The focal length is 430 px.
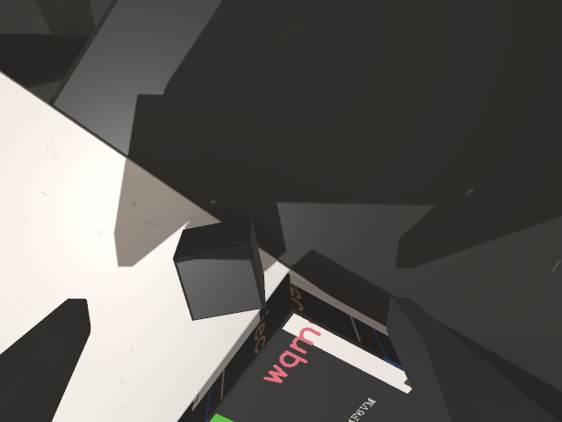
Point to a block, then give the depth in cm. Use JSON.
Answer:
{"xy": [220, 269], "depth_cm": 13.6}

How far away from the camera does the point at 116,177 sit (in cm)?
14.7

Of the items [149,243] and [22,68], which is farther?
[22,68]

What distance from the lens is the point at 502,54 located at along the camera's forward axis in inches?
5.60

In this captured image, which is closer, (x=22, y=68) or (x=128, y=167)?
(x=128, y=167)

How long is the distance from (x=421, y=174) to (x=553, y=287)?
74mm

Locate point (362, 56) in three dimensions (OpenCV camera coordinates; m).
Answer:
(0.026, -0.049, 0.140)

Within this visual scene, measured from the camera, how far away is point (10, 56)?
60.9 centimetres

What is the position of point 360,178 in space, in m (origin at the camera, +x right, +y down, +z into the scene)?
(0.028, -0.011, 0.155)

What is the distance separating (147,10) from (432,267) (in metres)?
0.135

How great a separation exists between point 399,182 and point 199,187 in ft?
0.233

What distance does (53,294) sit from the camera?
163mm

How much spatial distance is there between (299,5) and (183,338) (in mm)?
130

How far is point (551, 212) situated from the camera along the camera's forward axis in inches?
6.48

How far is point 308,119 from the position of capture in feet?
0.478

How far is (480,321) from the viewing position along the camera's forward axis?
18.1 centimetres

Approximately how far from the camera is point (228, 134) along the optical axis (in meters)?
0.146
